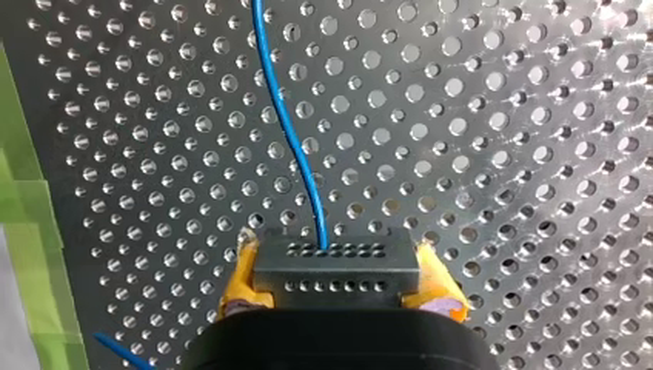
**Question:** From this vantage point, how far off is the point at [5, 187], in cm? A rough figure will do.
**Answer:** 30

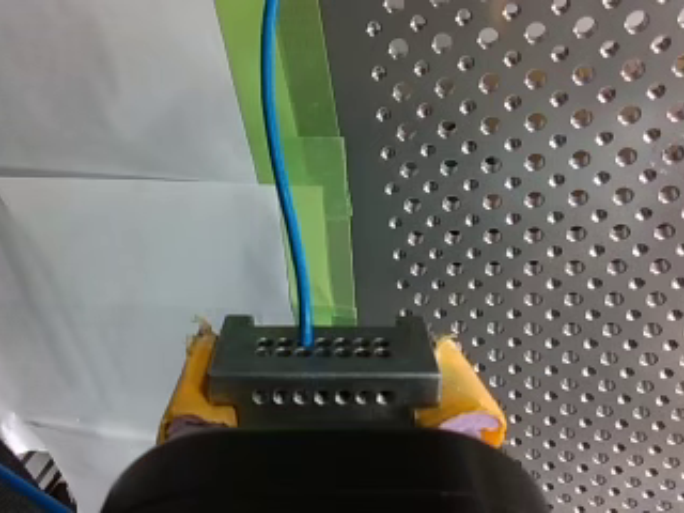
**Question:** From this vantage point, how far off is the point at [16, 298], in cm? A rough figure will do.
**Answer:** 47

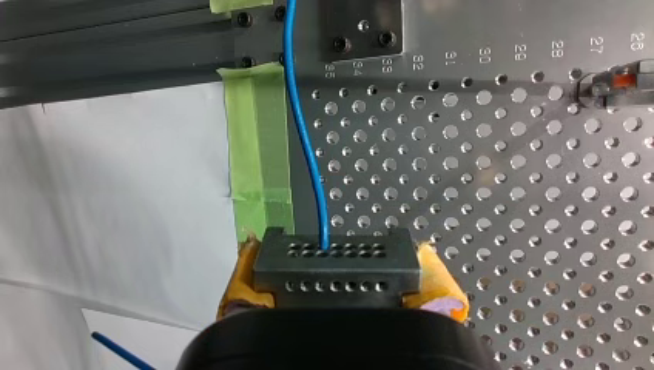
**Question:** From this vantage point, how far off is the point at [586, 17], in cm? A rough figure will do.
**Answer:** 26

